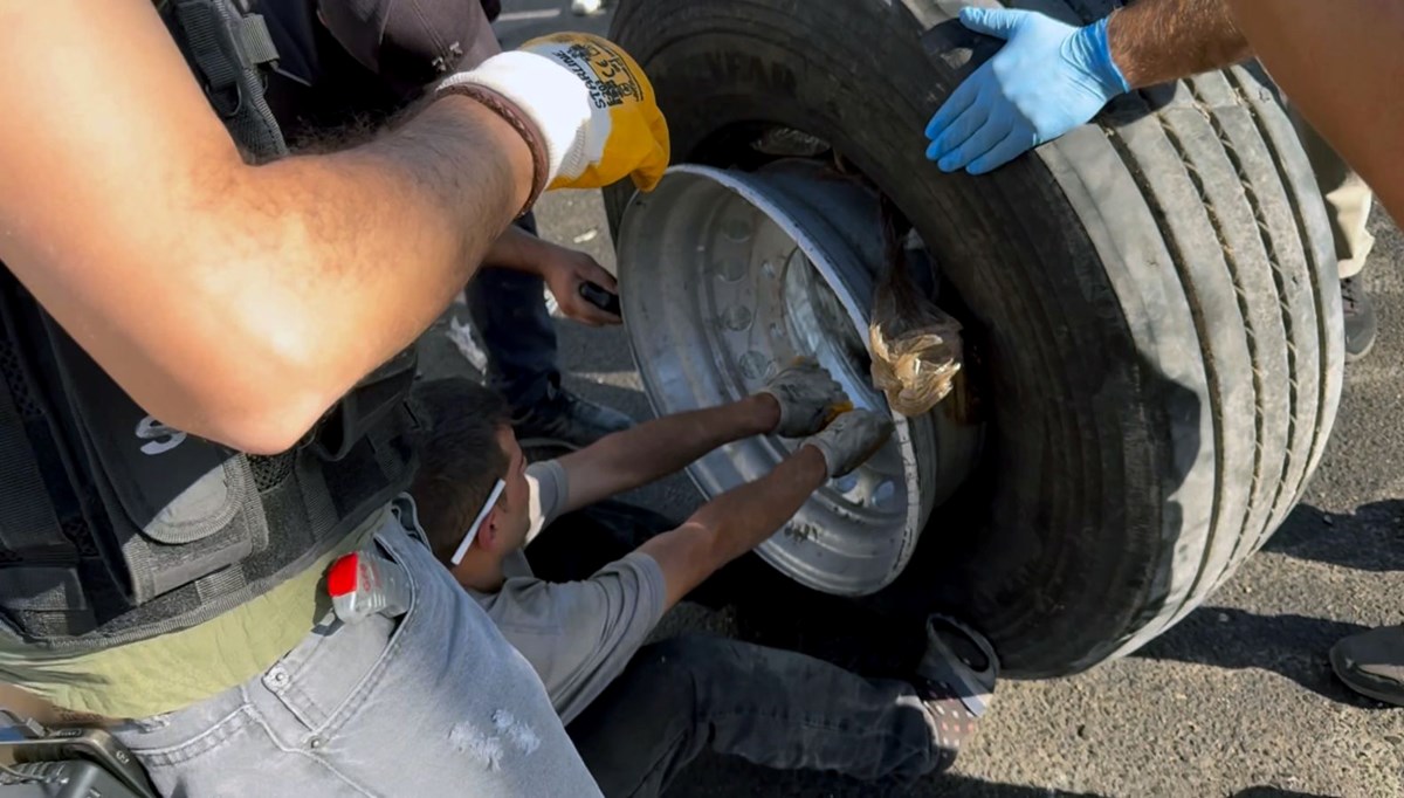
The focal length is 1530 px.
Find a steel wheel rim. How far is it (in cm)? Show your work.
Position in the image: (749, 324)
Edges: (676, 169), (892, 578)
Size in the image = √((892 − 676)² + (578 − 169)²) = 463 px
True size ≈ 53.1 cm
Distance = focal length × true size ÷ size in the image = 1530 × 53.1 ÷ 463 = 175.5 cm
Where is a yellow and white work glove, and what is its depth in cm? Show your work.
Position in the image: (578, 107)
Edges: (494, 56), (666, 163)
Size in the image = √((666 − 494)² + (163 − 56)²) = 203 px
True size ≈ 15.9 cm
Distance = focal length × true size ÷ size in the image = 1530 × 15.9 ÷ 203 = 119.8 cm
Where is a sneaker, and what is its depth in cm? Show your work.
Position in the image: (955, 683)
Edges: (949, 765), (956, 621)
Size in the image = √((956 − 949)² + (765 − 621)²) = 144 px
True size ≈ 15.5 cm
Distance = focal length × true size ÷ size in the image = 1530 × 15.5 ÷ 144 = 164.7 cm
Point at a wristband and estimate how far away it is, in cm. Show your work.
Position in the image: (517, 125)
Edges: (472, 83), (548, 180)
Size in the image = √((548 − 472)² + (180 − 83)²) = 123 px
True size ≈ 8.5 cm
Distance = focal length × true size ÷ size in the image = 1530 × 8.5 ÷ 123 = 105.7 cm
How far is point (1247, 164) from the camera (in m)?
1.257
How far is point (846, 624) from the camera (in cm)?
183.0
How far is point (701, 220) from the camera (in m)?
1.711
